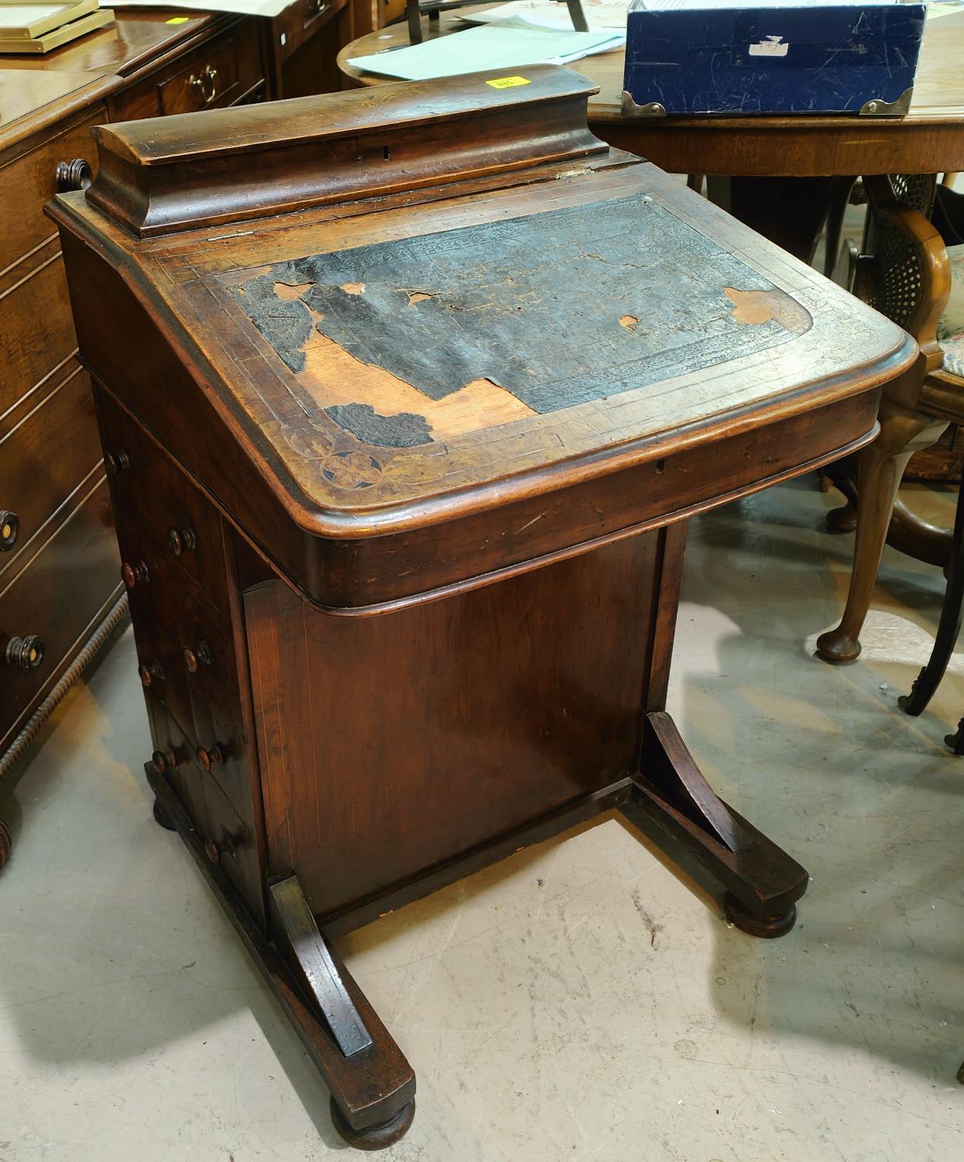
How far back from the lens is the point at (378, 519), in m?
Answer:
1.08
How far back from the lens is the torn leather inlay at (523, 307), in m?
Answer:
1.27
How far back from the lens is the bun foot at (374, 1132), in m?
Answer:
1.42
